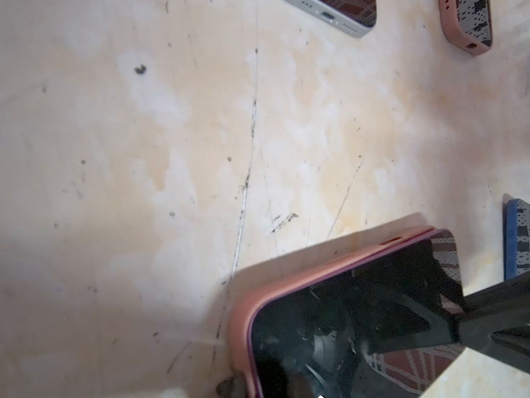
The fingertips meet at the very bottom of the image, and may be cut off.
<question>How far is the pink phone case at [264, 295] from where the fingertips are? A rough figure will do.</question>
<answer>3 centimeters</answer>
